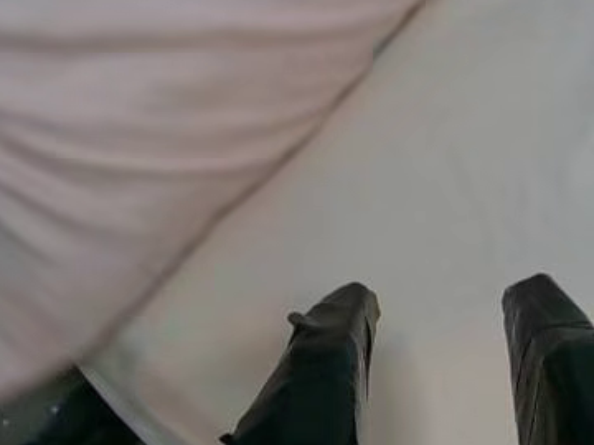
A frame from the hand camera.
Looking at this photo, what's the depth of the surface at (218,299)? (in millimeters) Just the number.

327

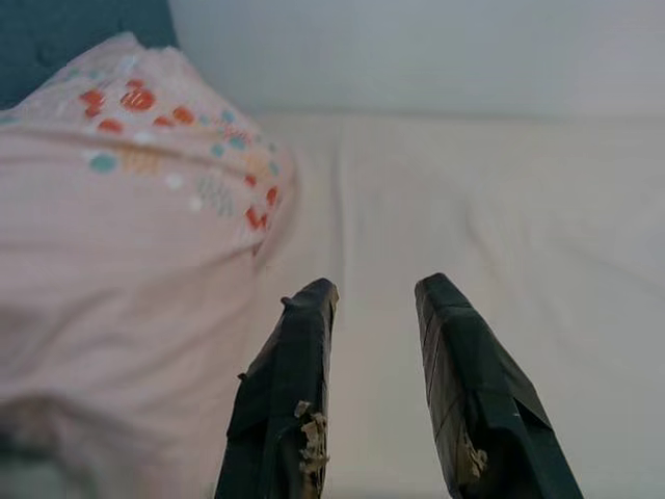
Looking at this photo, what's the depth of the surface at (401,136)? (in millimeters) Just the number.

923

